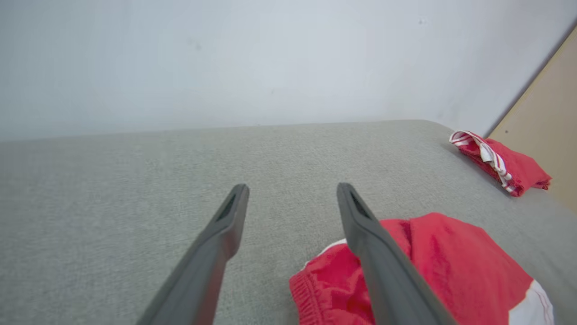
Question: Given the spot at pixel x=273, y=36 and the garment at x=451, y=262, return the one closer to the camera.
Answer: The garment at x=451, y=262 is the nearer one.

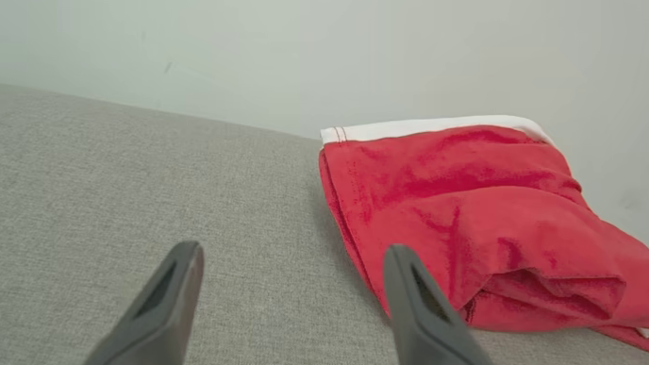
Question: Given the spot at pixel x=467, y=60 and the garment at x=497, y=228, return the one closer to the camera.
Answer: The garment at x=497, y=228 is the nearer one.

